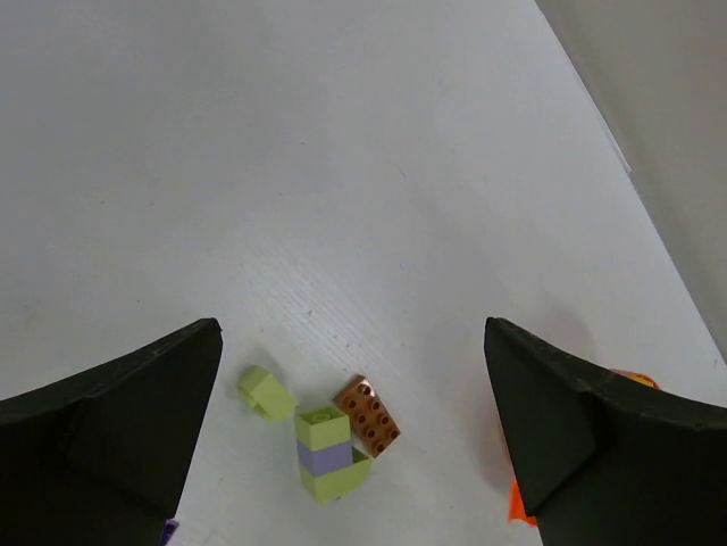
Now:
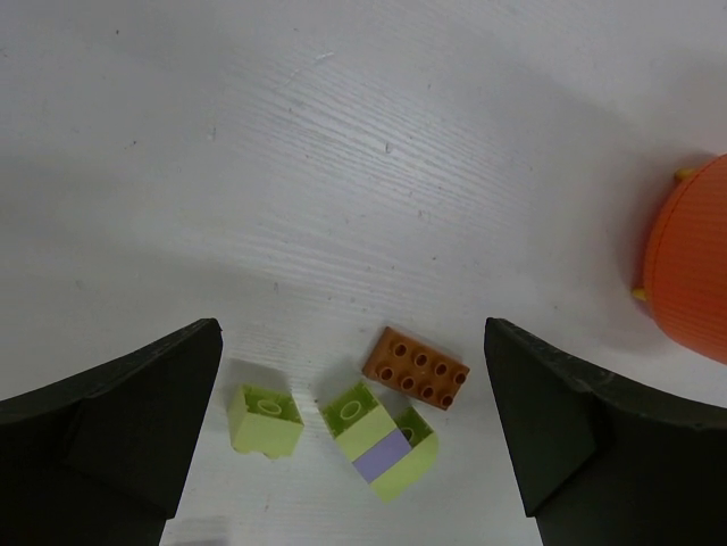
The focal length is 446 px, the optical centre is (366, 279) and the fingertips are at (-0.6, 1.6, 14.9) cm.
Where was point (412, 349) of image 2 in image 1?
[373, 395]
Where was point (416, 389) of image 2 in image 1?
[364, 427]
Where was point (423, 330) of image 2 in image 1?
[381, 391]
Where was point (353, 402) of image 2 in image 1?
[323, 414]
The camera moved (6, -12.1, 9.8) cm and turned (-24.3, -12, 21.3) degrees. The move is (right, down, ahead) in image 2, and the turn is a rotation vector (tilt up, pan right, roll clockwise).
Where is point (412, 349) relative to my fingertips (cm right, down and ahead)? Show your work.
Same point in image 1: (373, 395)
Lens distortion: small
Corrected for the turn = (373, 395) rotated by (24.3, 12, -21.3) degrees = (474, 178)
Parallax in y = 178 − 349 = -171 px
Pixels from centre = 178 − 279 = -101 px
Depth = (focal length × move down − pixels from centre × move ahead) / parallax = (446 × (-12.1) − (-101) × 9.8) / (-171) = (-5396.6 − (-989.8)) / (-171) = -4406.8 / (-171) = 25.8 cm
Right of the camera = (x − centre x) × depth / focal length = (412 − 366) × 25.8 / 446 = 2.7 cm
Down from the camera = (y − centre y) × depth / focal length = (349 − 279) × 25.8 / 446 = 4.0 cm
Offset = (right, down, depth) − fingertips = (2.7, 4.0, 25.8) − (-0.6, 1.6, 14.9) = (3.3, 2.4, 10.9) cm
If I closed now, would that point be between the fingertips? no
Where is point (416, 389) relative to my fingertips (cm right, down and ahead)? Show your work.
Same point in image 1: (364, 427)
Lens distortion: small
Corrected for the turn = (364, 427) rotated by (24.3, 12, -21.3) degrees = (475, 211)
Parallax in y = 211 − 389 = -178 px
Pixels from centre = 211 − 279 = -68 px
Depth = (focal length × move down − pixels from centre × move ahead) / parallax = (446 × (-12.1) − (-68) × 9.8) / (-178) = (-5396.6 − (-666.4)) / (-178) = -4730.2 / (-178) = 26.6 cm
Right of the camera = (x − centre x) × depth / focal length = (416 − 366) × 26.6 / 446 = 3.0 cm
Down from the camera = (y − centre y) × depth / focal length = (389 − 279) × 26.6 / 446 = 6.6 cm
Offset = (right, down, depth) − fingertips = (3.0, 6.6, 26.6) − (-0.6, 1.6, 14.9) = (3.6, 5.0, 11.7) cm
If I closed now, would that point be between the fingertips? no
